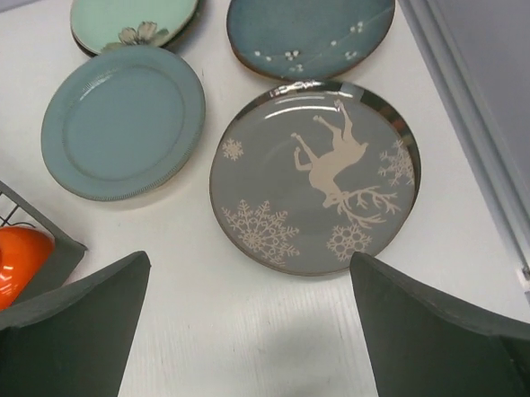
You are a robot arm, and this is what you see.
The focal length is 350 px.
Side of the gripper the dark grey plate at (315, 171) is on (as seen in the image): right
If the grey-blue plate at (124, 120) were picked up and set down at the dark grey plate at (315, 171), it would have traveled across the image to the right.
